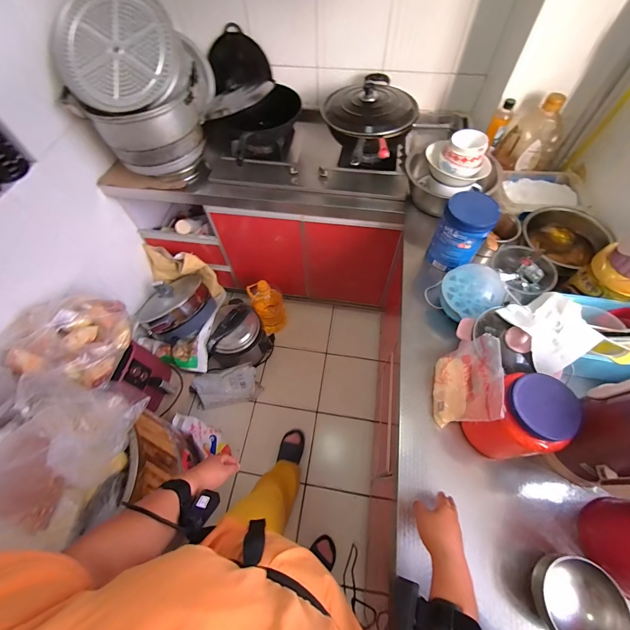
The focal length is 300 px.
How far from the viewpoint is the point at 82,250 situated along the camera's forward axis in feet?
3.73

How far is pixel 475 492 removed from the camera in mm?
619

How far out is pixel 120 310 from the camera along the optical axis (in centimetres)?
98.1

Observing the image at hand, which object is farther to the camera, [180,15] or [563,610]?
[180,15]

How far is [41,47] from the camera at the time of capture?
33.87 inches

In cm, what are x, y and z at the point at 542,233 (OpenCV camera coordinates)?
(66.5, -23.7, 88.7)

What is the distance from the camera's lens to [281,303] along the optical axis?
1475mm

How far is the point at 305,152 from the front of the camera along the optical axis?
115.1cm

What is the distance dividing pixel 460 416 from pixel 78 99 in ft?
4.28

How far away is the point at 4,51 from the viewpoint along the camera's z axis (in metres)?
0.77

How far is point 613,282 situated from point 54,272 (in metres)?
1.58

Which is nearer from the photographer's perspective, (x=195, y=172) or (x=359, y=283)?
(x=195, y=172)

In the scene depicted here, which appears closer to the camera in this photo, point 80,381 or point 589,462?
point 589,462

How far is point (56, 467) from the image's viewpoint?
25.75 inches

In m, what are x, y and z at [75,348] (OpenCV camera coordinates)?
(-0.684, 0.096, 0.867)

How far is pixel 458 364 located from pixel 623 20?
2.902ft

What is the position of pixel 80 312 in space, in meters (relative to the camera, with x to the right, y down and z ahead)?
(-0.680, -0.007, 0.882)

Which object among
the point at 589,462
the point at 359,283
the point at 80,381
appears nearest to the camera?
the point at 589,462

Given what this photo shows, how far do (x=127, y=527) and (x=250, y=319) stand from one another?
984mm

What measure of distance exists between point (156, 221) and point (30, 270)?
0.58m

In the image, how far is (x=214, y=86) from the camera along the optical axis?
1144mm

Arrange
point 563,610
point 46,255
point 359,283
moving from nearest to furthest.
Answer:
point 563,610 < point 46,255 < point 359,283

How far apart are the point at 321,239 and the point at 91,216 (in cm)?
91.8
